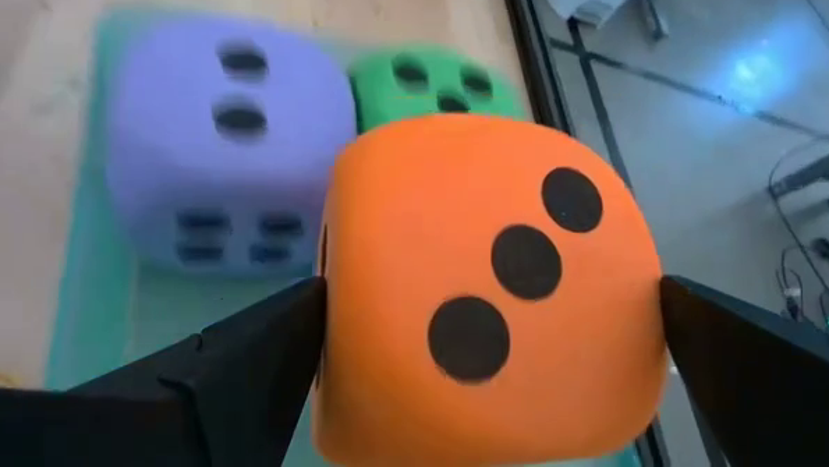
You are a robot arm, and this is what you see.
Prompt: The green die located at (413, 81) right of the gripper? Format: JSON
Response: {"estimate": false}

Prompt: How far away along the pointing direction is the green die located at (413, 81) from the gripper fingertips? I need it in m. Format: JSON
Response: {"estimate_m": 0.105}

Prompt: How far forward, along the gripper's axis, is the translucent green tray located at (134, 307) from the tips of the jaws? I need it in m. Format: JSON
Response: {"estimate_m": 0.064}

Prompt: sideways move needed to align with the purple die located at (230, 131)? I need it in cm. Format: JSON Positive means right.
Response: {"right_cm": -8.3}

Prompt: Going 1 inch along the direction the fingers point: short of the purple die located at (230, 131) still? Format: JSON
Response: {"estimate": true}

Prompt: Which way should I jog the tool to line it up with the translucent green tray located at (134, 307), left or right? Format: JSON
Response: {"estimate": "left"}

